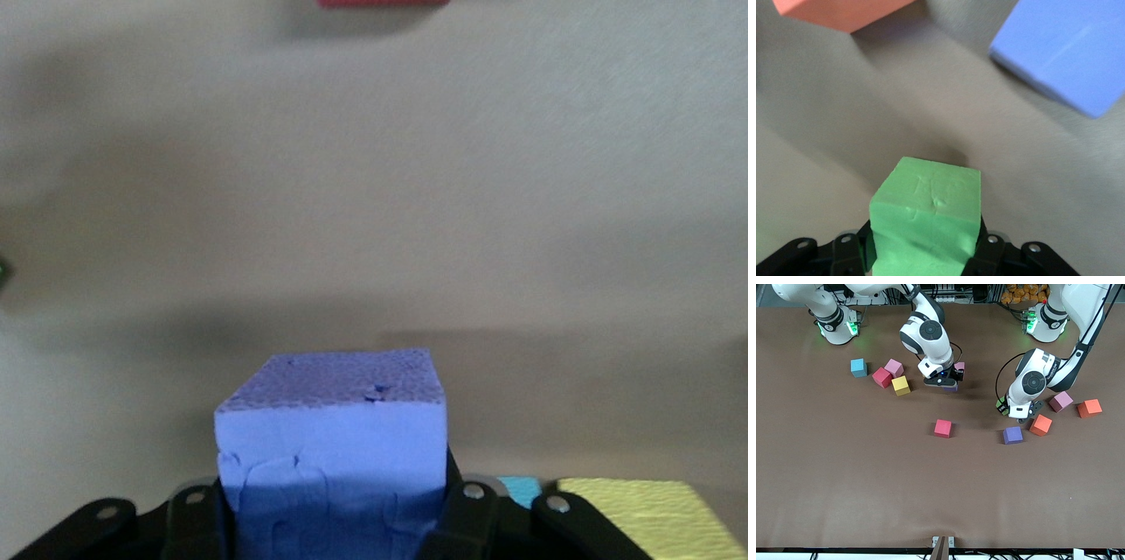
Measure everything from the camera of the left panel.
Determine the distance from the purple block at (333, 450) to the spot at (536, 63). I need it in millimetres. Reply in plain English.

Roughly 179 millimetres in a straight line.

Please tell me the depth of the purple block at (333, 450) as seen from the camera. I need it in millimetres. Reply in plain English.

Estimated at 111 millimetres.

Depth estimate for the spot at (536, 63), please. I need it in millimetres. Reply in plain English.

Roughly 195 millimetres.

Say the depth of the spot at (278, 68). I need it in millimetres. Reply in plain English.

Around 214 millimetres.

Give me the range from the camera to the spot at (161, 329). I need it in millimetres. Reply in plain English.

Depth: 252 millimetres.

Give me the direct distance from the spot at (363, 375) to the spot at (649, 444). I need it in millimetres. Reply in plain English.

approx 166 millimetres

How far off is the spot at (220, 322) from whoever took this picture in millimetres? Reply in plain English.

The camera is 244 millimetres from the spot at (220, 322).

From the camera, how far is the spot at (649, 444) in millimetres? Reply in plain English.

It's roughly 217 millimetres from the lens.

